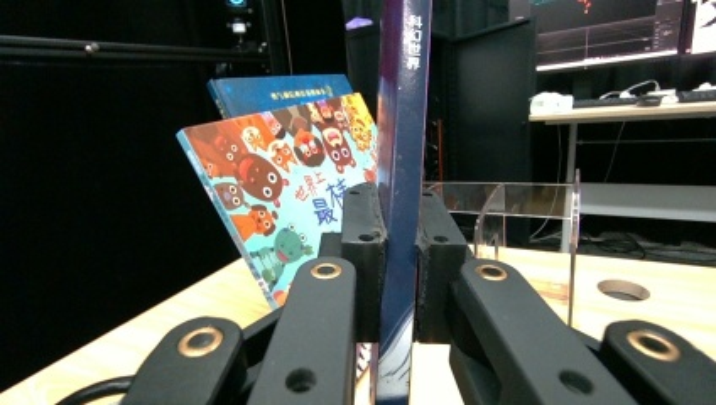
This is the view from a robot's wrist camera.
Camera-to-spot at pixel (124, 103) range? -> 1043 mm
For this photo, is the spot at pixel (480, 54) or the spot at pixel (32, 255) closer to the camera? -> the spot at pixel (32, 255)
What's the camera depth reading for the spot at pixel (602, 51)? -> 1499 mm
